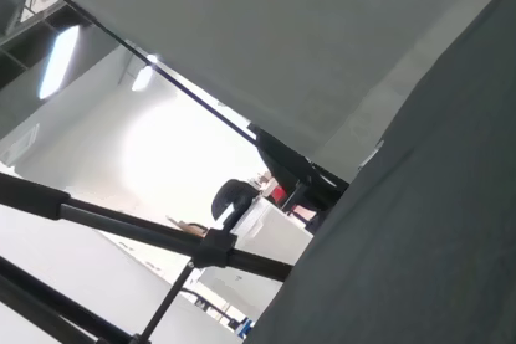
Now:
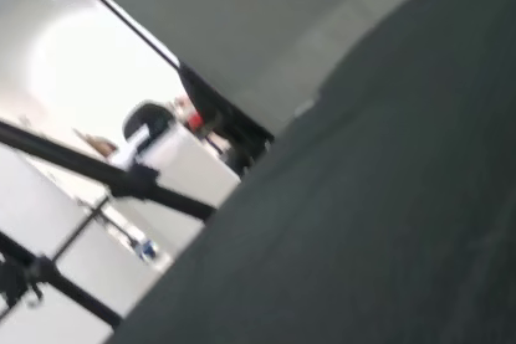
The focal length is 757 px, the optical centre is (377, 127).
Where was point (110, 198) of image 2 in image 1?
[193, 270]
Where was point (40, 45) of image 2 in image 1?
[129, 138]
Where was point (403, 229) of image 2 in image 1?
[457, 243]
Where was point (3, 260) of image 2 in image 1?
[95, 339]
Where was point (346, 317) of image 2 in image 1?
[405, 339]
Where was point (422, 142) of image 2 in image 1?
[473, 159]
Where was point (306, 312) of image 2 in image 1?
[369, 342]
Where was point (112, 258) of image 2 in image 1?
[211, 338]
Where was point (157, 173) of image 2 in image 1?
[235, 237]
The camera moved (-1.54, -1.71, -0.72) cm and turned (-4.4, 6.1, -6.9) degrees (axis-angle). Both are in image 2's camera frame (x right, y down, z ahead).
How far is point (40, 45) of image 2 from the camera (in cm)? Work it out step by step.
Same point in image 1: (129, 138)
Lens distortion: small
Corrected for the turn = (129, 138) rotated by (4.4, -6.1, 6.9) degrees = (39, 43)
Parallax in y = 43 - 45 = -2 px, too small to triangulate
Estimated depth ~ 559.9 cm
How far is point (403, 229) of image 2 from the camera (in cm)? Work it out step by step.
Same point in image 1: (457, 243)
Lens distortion: small
Corrected for the turn = (457, 243) rotated by (4.4, -6.1, 6.9) degrees = (365, 188)
Parallax in y = 188 - 229 = -41 px
Pixels from centre = 188 - 127 = 61 px
Depth = (focal length * move down - pixels from centre * move ahead) / parallax = (757 * (-1.71) - 61 * (-0.72)) / (-41) = (-1294.47 - (-43.92)) / (-41) = -1250.55 / (-41) = 30.5 cm
